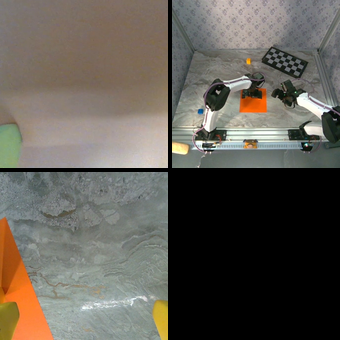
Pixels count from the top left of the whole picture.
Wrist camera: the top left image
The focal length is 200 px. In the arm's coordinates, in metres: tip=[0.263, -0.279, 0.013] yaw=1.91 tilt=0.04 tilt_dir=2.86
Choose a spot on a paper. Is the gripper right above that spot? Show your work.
Paper: at (107, 29)
Where the gripper would land: (111, 132)
Error right in the image ≈ -0.002 m
Error up in the image ≈ 0.052 m
Image right, in the arm's axes = (cos(yaw), sin(yaw)) = (cos(1.91), sin(1.91)) = (-0.333, 0.943)
Image up, in the arm's axes = (-sin(yaw), cos(yaw)) = (-0.943, -0.333)
Move = error right × image right + error up × image up = -0.002 × (-0.333, 0.943) + 0.052 × (-0.943, -0.333) = (-0.048, -0.019) m
Target = tip + move = (0.263, -0.279) + (-0.048, -0.019) = (0.215, -0.298) m
Length of the move = √((-0.048)² + (-0.019)²) = 0.052 m
Lined up (within 0.02 m)? 0.052 ≥ 0.02, so no
